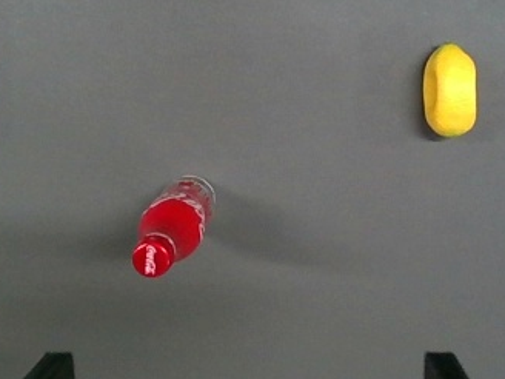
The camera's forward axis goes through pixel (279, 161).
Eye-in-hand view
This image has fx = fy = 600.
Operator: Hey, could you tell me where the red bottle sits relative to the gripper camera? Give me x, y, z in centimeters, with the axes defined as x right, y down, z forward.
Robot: (-8.2, 5.2, 44.2)
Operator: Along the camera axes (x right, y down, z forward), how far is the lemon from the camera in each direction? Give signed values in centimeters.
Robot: (15.1, -6.3, 53.1)
